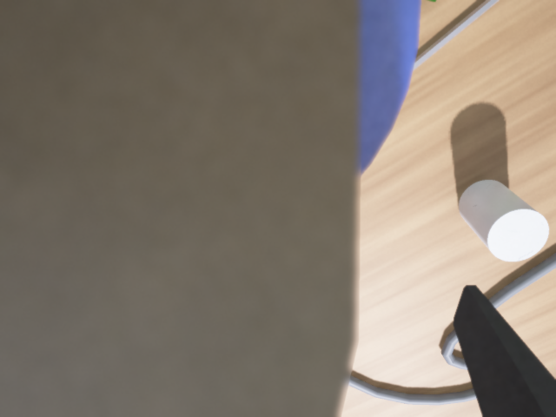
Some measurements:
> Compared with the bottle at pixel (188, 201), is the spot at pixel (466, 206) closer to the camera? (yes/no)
no
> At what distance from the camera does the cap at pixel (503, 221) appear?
approximately 5.9 in
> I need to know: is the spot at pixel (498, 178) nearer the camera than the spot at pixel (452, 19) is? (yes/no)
no
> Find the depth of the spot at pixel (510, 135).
approximately 6.6 in
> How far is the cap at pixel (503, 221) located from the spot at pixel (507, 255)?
approximately 0.6 in
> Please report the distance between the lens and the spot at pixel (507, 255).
approximately 6.1 in
